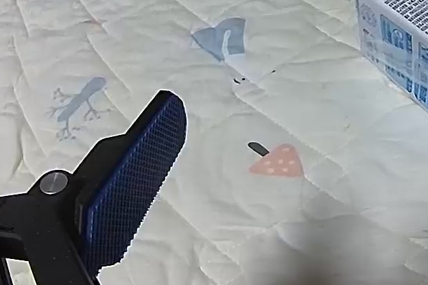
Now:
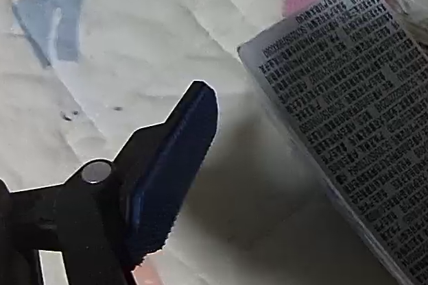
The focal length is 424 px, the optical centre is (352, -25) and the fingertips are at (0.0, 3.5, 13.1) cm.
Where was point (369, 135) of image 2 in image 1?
[416, 0]
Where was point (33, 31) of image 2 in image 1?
[207, 46]
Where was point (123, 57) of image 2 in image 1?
[274, 48]
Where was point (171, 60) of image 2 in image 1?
[304, 47]
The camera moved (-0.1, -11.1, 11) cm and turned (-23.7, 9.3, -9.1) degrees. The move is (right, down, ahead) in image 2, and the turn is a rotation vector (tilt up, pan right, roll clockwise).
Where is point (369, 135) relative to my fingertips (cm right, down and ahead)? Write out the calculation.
Match in image 1: (416, 0)
Lens distortion: small
Without the rotation = (416, 0) rotated by (23.7, -9.3, 9.1) degrees = (357, -176)
Parallax in y = -176 - 135 = -311 px
Pixels from centre = -176 - (-25) = -151 px
Depth = (focal length * move down - pixels from centre * move ahead) / parallax = (424 * (-11.1) - (-151) * 11) / (-311) = (-4706.4 - (-1661)) / (-311) = -3045.4 / (-311) = 9.8 cm
Right of the camera ≈ 0.4 cm
Down from the camera ≈ 3.9 cm
Offset = (right, down, depth) - fingertips = (0.4, 3.9, 9.8) - (0.0, 3.5, 13.1) = (0.4, 0.4, -3.3) cm
Between the fingers? maybe
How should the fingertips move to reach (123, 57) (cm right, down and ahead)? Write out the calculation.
Match in image 1: (274, 48)
Lens distortion: large, but it mostly cancels out here
Without the rotation = (274, 48) rotated by (23.7, -9.3, 9.1) degrees = (200, -151)
Parallax in y = -151 - 57 = -208 px
Pixels from centre = -151 - (-25) = -126 px
Depth = (focal length * move down - pixels from centre * move ahead) / parallax = (424 * (-11.1) - (-126) * 11) / (-208) = (-4706.4 - (-1386)) / (-208) = -3320.4 / (-208) = 16.0 cm
Right of the camera ≈ -9.8 cm
Down from the camera ≈ 3.5 cm
Offset = (right, down, depth) - fingertips = (-9.8, 3.5, 16.0) - (0.0, 3.5, 13.1) = (-9.8, 0.0, 2.9) cm
Between the fingers? no
